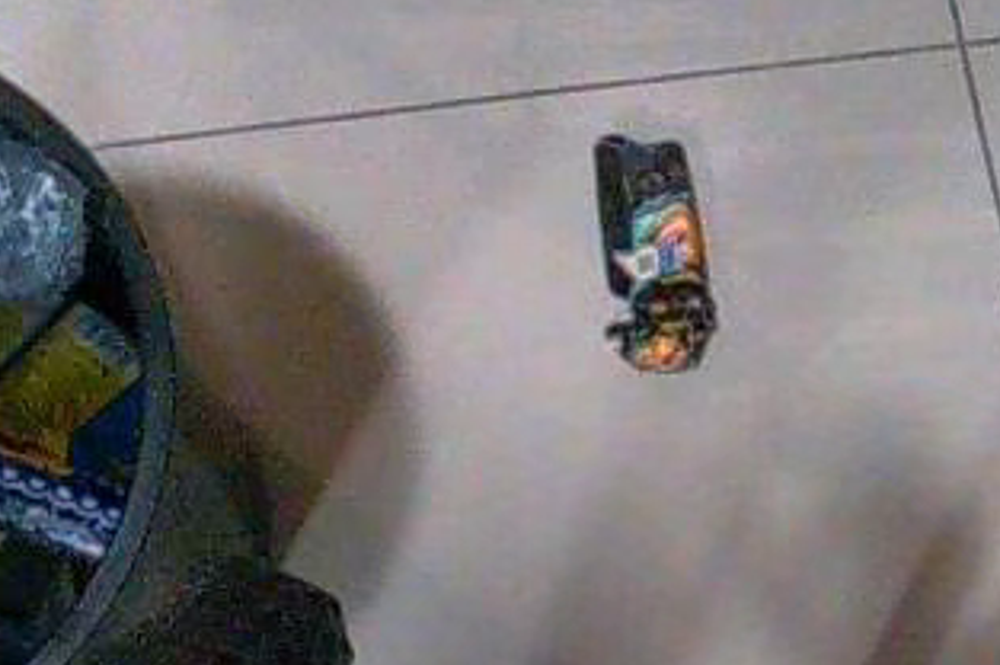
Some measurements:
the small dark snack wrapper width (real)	5.6 cm.
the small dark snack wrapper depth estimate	67.7 cm.
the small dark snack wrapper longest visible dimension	12.5 cm.
